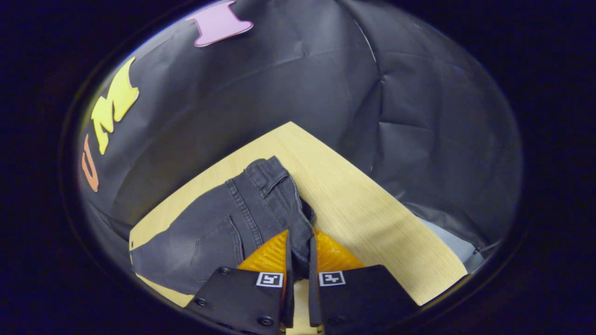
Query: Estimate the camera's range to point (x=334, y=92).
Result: The range from the camera to point (x=334, y=92) is 408 mm.
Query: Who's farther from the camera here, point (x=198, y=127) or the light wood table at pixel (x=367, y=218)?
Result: Of point (x=198, y=127) and the light wood table at pixel (x=367, y=218), the more distant from the viewpoint is point (x=198, y=127).
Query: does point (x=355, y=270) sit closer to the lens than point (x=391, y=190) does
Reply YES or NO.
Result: YES.
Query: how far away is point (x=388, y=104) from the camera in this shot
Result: From the lens, point (x=388, y=104) is about 475 mm away.
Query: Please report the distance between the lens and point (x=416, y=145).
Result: The distance between the lens and point (x=416, y=145) is 501 mm.
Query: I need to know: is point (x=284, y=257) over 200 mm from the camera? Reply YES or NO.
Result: NO.
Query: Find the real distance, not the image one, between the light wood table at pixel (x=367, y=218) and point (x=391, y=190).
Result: The light wood table at pixel (x=367, y=218) and point (x=391, y=190) are 777 mm apart.
